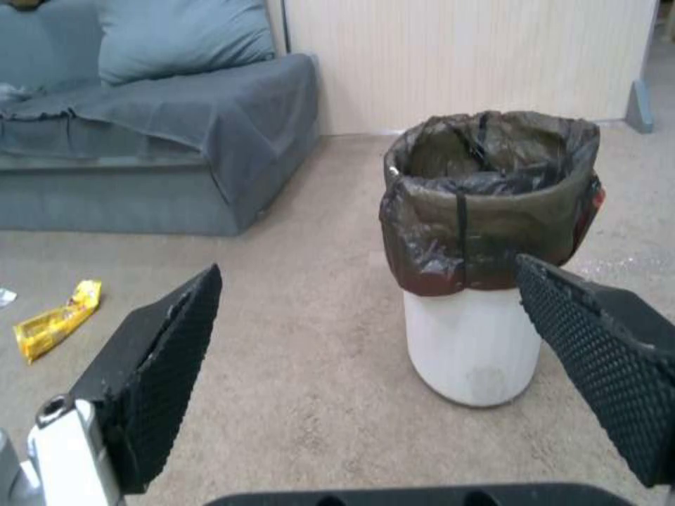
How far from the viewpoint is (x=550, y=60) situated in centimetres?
135.4

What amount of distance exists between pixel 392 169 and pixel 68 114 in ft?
3.20

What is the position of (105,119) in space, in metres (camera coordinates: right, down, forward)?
(-0.614, -0.272, 0.926)

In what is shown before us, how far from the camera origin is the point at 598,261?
734 mm

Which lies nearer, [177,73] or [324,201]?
[324,201]

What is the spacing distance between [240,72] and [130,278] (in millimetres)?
644

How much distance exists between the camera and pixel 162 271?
927 mm

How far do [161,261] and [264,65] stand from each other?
702mm

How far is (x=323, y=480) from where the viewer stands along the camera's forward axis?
45.3 centimetres

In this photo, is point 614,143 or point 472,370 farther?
point 614,143

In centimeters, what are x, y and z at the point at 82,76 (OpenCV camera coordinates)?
(-122.7, -65.1, 168.1)

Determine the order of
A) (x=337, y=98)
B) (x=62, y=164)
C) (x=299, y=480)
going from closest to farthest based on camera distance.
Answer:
1. (x=299, y=480)
2. (x=62, y=164)
3. (x=337, y=98)

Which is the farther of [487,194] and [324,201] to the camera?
[324,201]

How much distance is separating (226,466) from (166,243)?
714mm

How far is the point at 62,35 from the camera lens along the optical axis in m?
1.61

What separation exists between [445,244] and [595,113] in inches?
56.02

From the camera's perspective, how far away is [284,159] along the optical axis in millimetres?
1246

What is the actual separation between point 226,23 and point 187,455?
1.24m

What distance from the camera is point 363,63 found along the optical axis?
150.0 centimetres

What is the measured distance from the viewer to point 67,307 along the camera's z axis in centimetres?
79.5

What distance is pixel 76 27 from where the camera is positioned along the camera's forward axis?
5.222ft

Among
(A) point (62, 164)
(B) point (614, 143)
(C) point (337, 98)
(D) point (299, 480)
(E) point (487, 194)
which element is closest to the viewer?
(E) point (487, 194)

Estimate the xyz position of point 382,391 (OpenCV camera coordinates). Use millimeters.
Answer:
(74, 160, 545)
